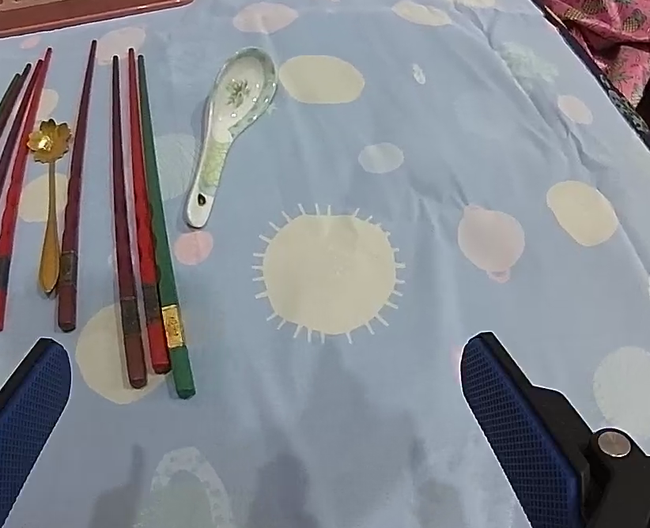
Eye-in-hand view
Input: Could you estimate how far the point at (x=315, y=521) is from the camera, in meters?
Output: 0.160
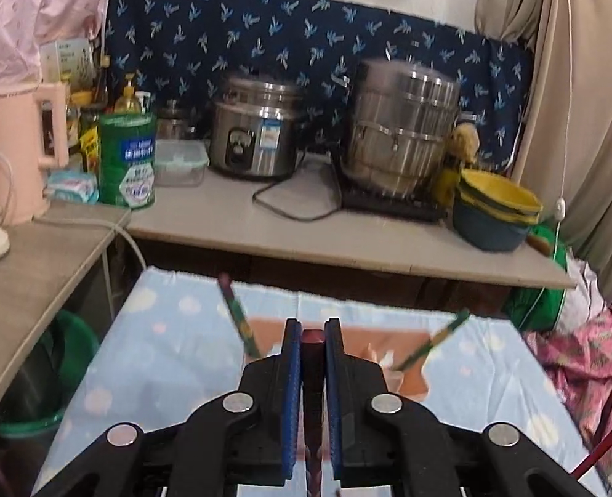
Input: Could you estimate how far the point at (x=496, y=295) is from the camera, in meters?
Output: 0.927
